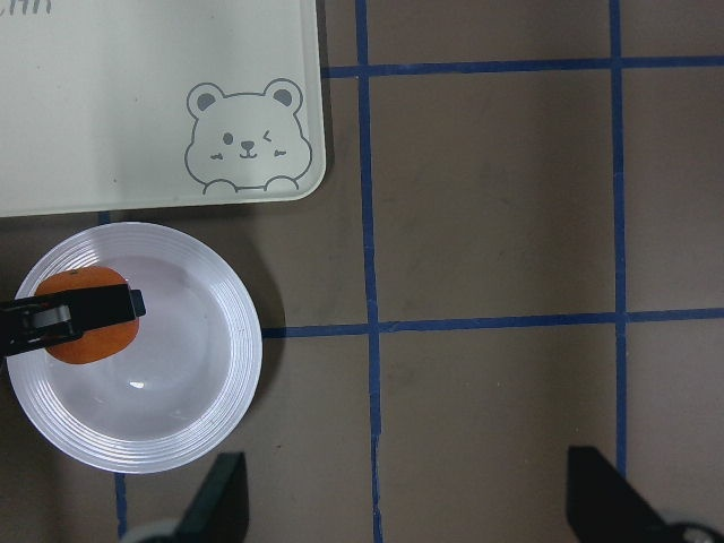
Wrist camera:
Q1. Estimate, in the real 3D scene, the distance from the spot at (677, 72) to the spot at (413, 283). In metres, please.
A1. Close to 0.317m.

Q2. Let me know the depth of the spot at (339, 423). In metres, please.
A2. Roughly 0.500m from the viewpoint.

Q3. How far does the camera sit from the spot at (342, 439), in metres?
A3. Maybe 0.501m.

